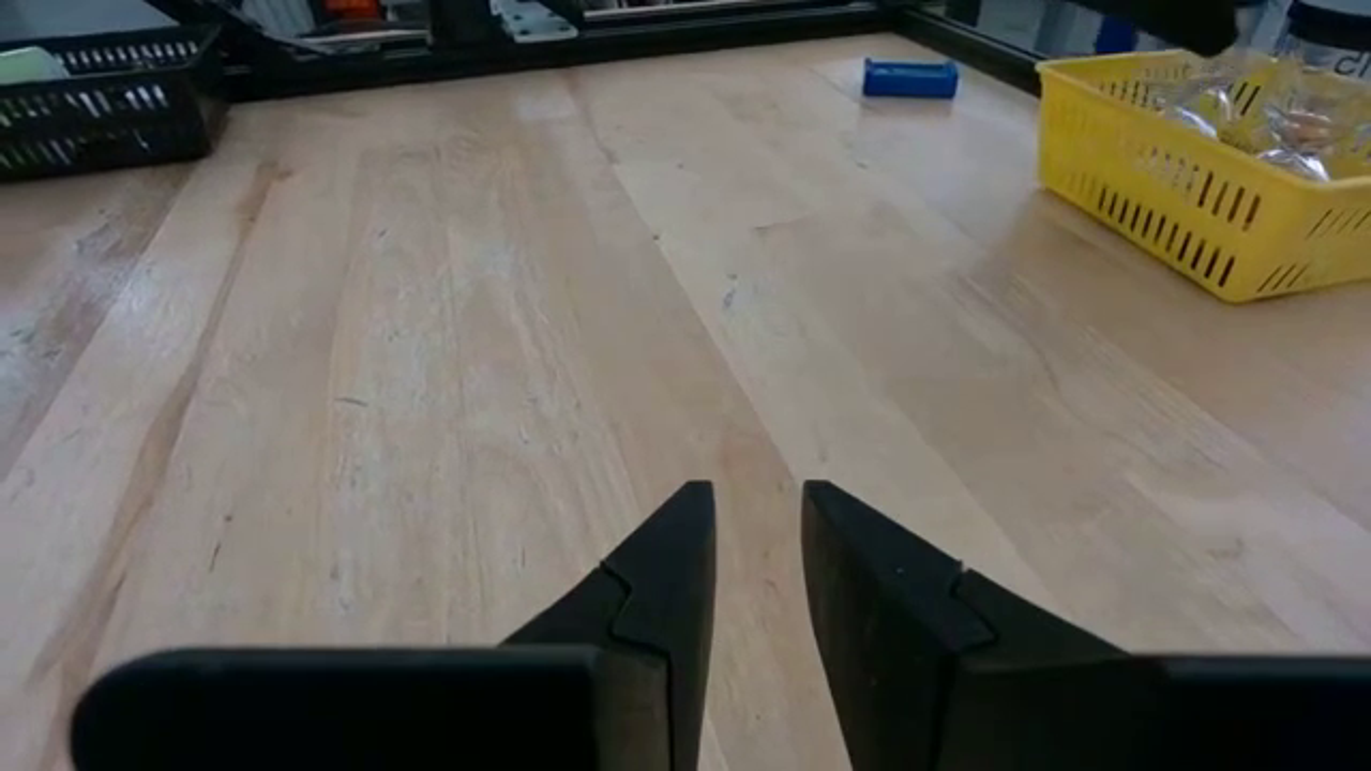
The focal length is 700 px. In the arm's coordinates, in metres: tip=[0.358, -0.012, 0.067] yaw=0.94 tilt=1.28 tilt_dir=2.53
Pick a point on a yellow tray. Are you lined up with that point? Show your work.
Yellow tray: pixel (1264, 232)
Spot straight below the gripper: (759, 733)
Offset right in the picture ~ 0.195 m
Offset up in the picture ~ 0.159 m
Picture right, in the arm's axes = (cos(yaw), sin(yaw)) = (cos(0.94), sin(0.94)) = (0.590, 0.808)
Picture up, in the arm's axes = (-sin(yaw), cos(yaw)) = (-0.808, 0.590)
Move = offset right * picture right + offset up * picture up = 0.195 * (0.590, 0.808) + 0.159 * (-0.808, 0.590) = (-0.013, 0.251) m
Target = tip + move = (0.358, -0.012) + (-0.013, 0.251) = (0.345, 0.239) m
Length of the move = sqrt((-0.013)**2 + 0.251**2) = 0.251 m
Lined up (within 0.02 m)? 0.251 >= 0.02, so no
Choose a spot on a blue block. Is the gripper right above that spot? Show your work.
Blue block: pixel (896, 78)
Spot straight below the gripper: (759, 733)
Offset right in the picture ~ 0.123 m
Offset up in the picture ~ 0.424 m
Picture right, in the arm's axes = (cos(yaw), sin(yaw)) = (cos(0.94), sin(0.94)) = (0.590, 0.808)
Picture up, in the arm's axes = (-sin(yaw), cos(yaw)) = (-0.808, 0.590)
Move = offset right * picture right + offset up * picture up = 0.123 * (0.590, 0.808) + 0.424 * (-0.808, 0.590) = (-0.270, 0.350) m
Target = tip + move = (0.358, -0.012) + (-0.270, 0.350) = (0.088, 0.338) m
Length of the move = sqrt((-0.270)**2 + 0.350**2) = 0.442 m
Lined up (within 0.02 m)? 0.442 >= 0.02, so no
